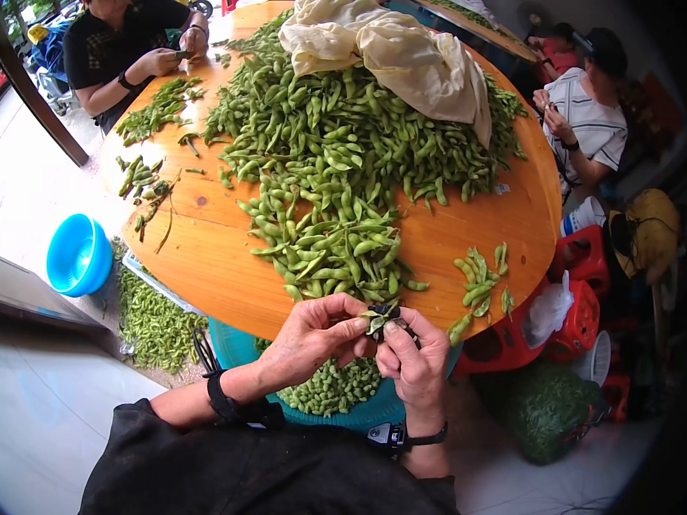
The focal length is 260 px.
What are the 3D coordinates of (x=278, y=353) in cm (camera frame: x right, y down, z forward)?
(-6.0, 9.3, 23.6)

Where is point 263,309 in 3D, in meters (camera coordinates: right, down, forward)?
(-0.101, 0.068, 0.325)

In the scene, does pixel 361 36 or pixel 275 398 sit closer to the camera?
pixel 361 36

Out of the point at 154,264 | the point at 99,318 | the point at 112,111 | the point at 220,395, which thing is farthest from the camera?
the point at 99,318

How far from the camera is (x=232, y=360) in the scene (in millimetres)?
352

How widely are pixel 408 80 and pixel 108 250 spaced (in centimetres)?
129.0

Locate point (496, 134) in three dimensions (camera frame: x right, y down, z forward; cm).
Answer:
(35.7, -26.3, 47.2)

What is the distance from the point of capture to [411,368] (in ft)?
0.79

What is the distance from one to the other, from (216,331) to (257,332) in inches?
3.53

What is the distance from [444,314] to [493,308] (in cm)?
10.3

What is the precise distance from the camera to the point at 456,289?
0.38 metres

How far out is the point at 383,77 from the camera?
0.28m

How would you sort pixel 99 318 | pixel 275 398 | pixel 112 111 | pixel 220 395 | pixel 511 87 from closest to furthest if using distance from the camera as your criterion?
pixel 220 395 → pixel 275 398 → pixel 112 111 → pixel 511 87 → pixel 99 318

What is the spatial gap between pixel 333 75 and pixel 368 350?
1.226ft

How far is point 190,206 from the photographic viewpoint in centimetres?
34.7

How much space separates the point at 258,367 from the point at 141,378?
101.9 centimetres

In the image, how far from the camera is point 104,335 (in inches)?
31.26

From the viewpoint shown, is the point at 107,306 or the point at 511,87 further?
the point at 107,306

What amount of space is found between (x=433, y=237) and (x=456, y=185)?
0.12m

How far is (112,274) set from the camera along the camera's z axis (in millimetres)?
902

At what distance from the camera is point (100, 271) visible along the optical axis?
2.593 feet

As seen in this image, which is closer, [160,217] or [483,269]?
[160,217]

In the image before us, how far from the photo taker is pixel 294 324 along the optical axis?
0.824ft
